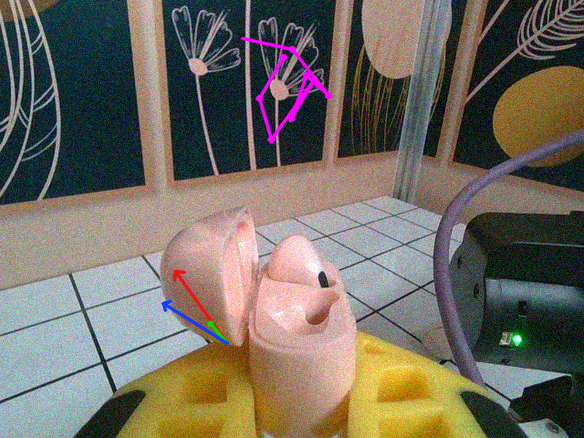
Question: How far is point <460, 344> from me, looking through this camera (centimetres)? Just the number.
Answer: 15.6

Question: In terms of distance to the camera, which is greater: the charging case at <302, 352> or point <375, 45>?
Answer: point <375, 45>

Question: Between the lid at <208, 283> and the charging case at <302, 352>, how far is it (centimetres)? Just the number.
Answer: 2.0

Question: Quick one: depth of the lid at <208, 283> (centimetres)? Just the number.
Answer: 6.1

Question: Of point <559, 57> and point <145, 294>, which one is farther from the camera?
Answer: point <559, 57>

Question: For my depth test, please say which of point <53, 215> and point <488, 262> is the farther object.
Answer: point <53, 215>

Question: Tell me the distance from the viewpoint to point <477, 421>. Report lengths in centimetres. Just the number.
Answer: 5.6

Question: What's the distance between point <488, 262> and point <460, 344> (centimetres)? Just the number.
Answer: 3.8

